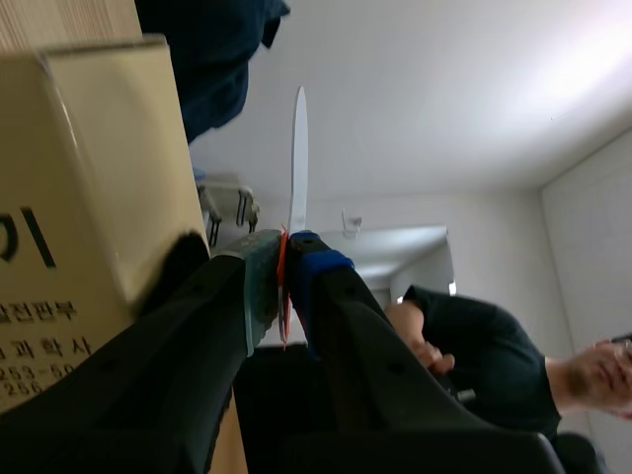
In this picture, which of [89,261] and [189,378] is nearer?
[189,378]

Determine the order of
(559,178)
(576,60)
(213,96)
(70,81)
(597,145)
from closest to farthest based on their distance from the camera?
1. (70,81)
2. (213,96)
3. (576,60)
4. (597,145)
5. (559,178)

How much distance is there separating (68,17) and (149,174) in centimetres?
22.7

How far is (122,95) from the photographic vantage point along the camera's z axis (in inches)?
5.16

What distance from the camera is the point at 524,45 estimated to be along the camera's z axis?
127.4 centimetres

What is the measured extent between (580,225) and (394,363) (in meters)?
2.62

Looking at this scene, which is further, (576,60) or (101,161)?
(576,60)

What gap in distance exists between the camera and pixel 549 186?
246.3cm

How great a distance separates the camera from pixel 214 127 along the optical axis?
637 millimetres

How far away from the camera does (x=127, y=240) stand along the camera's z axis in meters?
0.13

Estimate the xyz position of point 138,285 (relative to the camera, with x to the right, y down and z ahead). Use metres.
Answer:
(-0.064, 0.018, 0.134)

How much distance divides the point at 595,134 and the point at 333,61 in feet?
4.60

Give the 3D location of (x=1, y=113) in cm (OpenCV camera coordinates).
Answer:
(-8.1, -3.1, 9.6)

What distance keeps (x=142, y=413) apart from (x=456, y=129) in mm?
1917

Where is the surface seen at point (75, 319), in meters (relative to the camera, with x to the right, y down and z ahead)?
(-0.082, 0.028, 0.127)

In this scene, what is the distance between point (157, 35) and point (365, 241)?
7.981ft

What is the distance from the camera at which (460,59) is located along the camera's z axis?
4.367ft

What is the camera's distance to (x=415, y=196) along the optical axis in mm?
2633

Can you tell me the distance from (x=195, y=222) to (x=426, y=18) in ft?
3.99

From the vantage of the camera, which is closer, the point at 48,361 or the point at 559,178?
the point at 48,361

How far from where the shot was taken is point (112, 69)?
0.408 ft

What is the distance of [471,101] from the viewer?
156.9 cm

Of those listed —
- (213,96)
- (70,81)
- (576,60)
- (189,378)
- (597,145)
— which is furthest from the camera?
(597,145)
